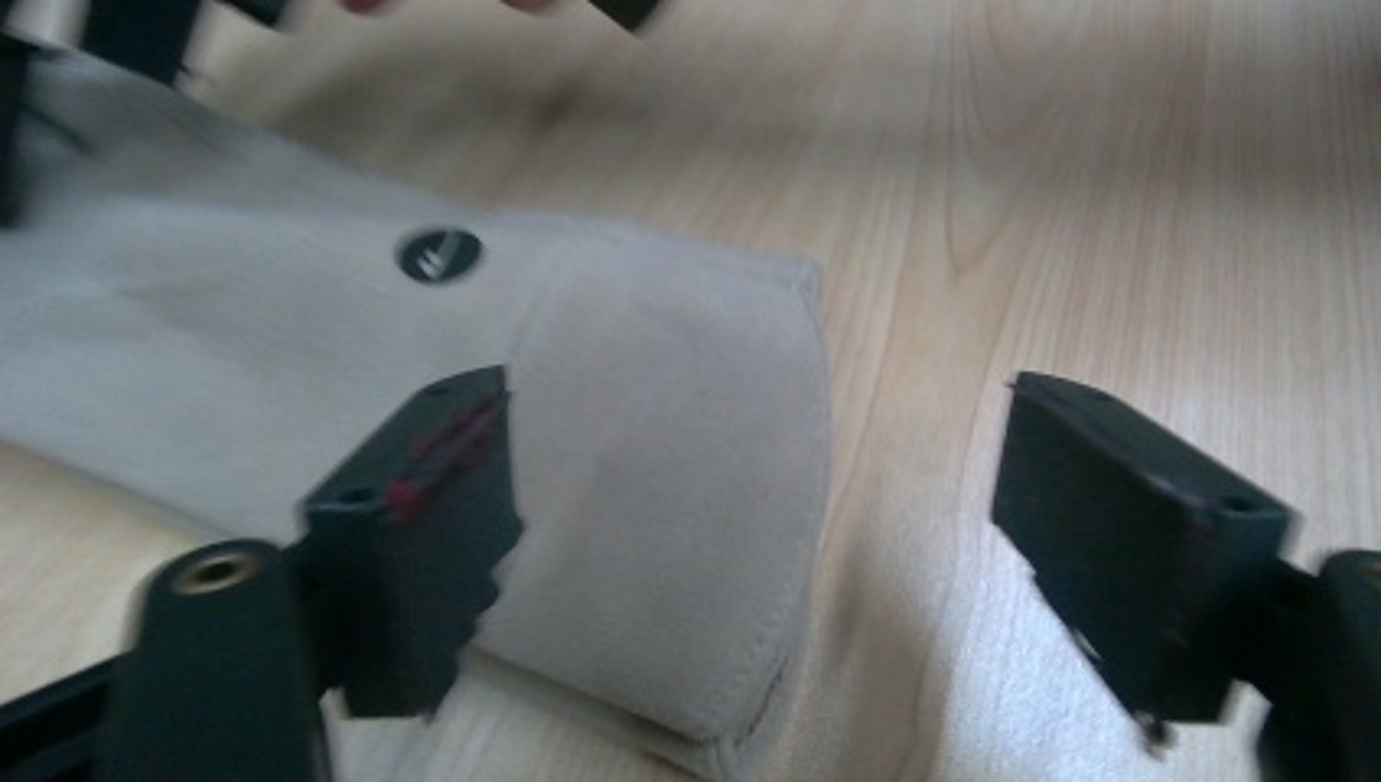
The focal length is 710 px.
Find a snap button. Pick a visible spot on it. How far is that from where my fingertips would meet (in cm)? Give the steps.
Where the fingertips would meet: pixel (751, 438), depth ≈ 11.4 cm
Snap button: pixel (441, 252), depth ≈ 10.7 cm
Forward = object depth - fingertip depth = 10.7 - 11.4 = -0.7 cm
Right of the fingertips ≈ -4.8 cm
Down from the fingertips ≈ -2.9 cm
Straight-line distance = √(forward² + right² + down²) = √((-0.7)² + (-4.8)² + (-2.9)²) = 5.7 cm
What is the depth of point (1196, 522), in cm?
6.5
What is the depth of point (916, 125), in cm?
18.5
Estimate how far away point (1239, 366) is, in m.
0.141
